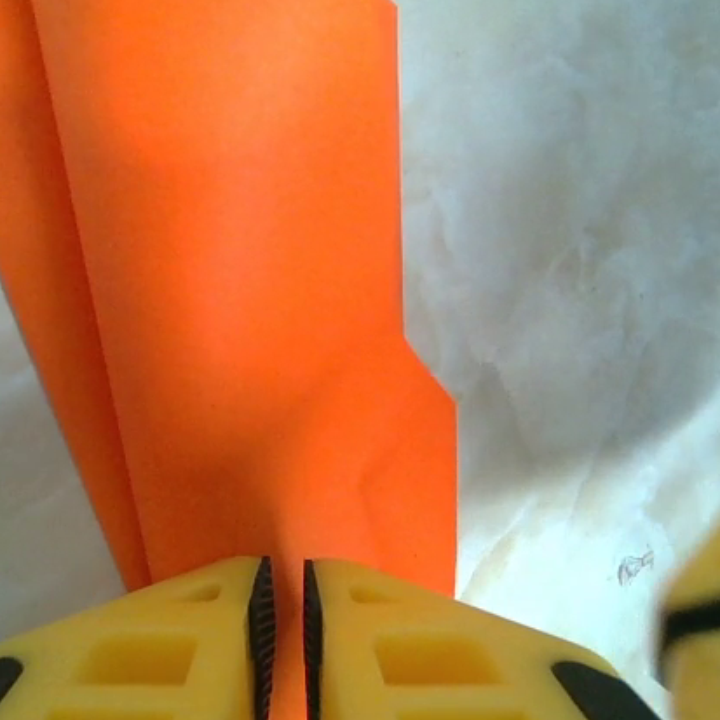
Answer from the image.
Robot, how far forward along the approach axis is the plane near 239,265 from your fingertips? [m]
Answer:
About 0.015 metres
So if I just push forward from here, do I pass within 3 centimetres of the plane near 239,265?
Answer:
Nope
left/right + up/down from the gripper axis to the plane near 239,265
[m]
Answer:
0.006 metres to the left and 0.042 metres up
